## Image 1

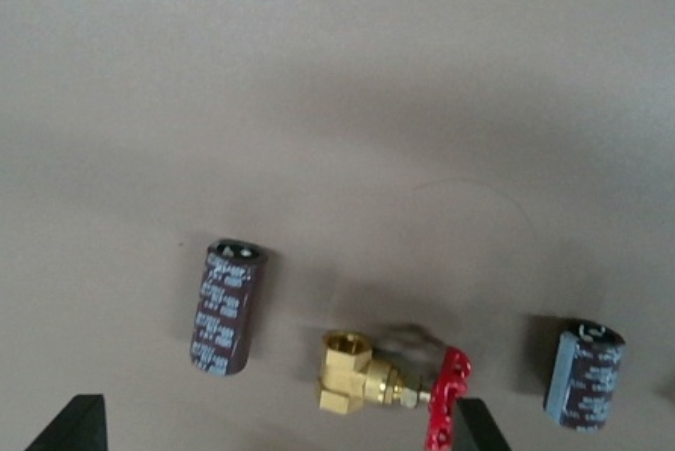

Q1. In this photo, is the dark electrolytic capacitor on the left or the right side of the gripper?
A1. left

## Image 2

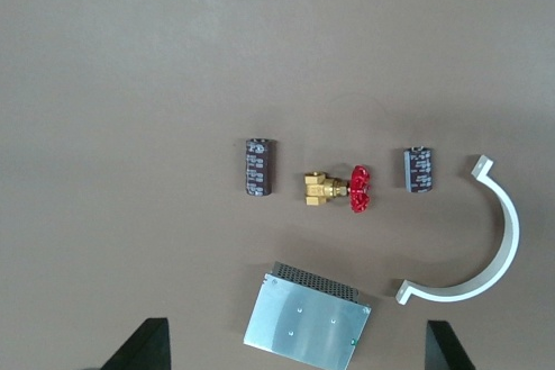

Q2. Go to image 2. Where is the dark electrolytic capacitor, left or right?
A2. right

